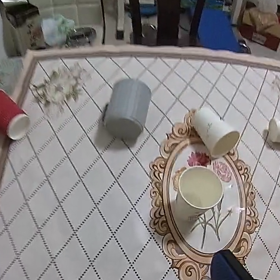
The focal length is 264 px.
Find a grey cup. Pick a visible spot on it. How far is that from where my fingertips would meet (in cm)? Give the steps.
Where the fingertips would meet: pixel (100, 242), depth ≈ 13.1 cm
Grey cup: pixel (127, 112), depth ≈ 47.9 cm
Forward = object depth - fingertip depth = 47.9 - 13.1 = 34.8 cm
Right of the fingertips ≈ 5.0 cm
Down from the fingertips ≈ -14.9 cm
Distance = sqrt(forward^2 + right^2 + down^2) = sqrt(34.8^2 + 5.0^2 + (-14.9)^2) = 38.2 cm
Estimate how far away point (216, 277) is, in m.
0.103
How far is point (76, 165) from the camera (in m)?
0.525
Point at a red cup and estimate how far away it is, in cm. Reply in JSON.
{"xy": [3, 114], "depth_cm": 52.1}
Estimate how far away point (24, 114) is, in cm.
53.5
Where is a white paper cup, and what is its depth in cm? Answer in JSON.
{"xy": [197, 192], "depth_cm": 39.4}
